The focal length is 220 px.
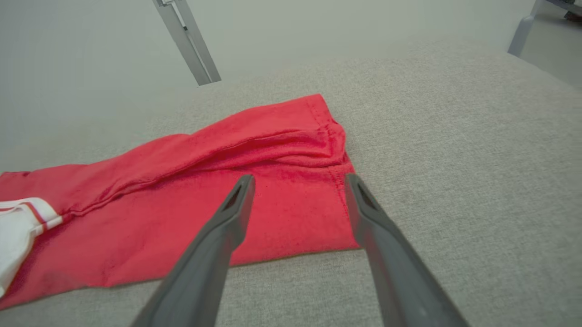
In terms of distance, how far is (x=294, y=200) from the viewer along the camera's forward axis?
0.577 feet

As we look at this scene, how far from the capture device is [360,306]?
0.449 ft

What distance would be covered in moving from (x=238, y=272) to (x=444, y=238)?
0.145 m

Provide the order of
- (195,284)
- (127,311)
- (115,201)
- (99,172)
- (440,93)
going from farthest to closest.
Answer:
(440,93) → (99,172) → (115,201) → (127,311) → (195,284)

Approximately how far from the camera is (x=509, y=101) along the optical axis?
0.728 ft

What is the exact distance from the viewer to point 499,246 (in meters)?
0.141

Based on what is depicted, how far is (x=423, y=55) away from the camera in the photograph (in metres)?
0.319

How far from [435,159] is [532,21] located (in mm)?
841

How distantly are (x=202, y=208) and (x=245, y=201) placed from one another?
108mm

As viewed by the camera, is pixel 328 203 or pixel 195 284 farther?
pixel 328 203

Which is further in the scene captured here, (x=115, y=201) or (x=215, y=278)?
(x=115, y=201)

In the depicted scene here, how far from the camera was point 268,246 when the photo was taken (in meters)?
0.159

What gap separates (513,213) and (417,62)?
9.14 inches

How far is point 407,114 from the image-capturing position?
23.3 cm

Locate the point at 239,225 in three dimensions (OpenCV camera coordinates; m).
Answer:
(-0.019, 0.023, 0.084)

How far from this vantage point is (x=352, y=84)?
0.290 m

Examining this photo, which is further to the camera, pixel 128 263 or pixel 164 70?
pixel 164 70

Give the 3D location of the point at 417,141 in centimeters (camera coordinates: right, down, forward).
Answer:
(11.8, -2.0, 20.6)

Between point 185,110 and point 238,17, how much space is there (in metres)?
0.404

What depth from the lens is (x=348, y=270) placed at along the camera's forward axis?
14.9 centimetres

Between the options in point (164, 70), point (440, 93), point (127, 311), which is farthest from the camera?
point (164, 70)

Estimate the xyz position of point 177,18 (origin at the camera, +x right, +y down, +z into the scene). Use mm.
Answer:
(-300, -385, 580)

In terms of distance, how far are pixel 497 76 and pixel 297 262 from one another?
31.4cm
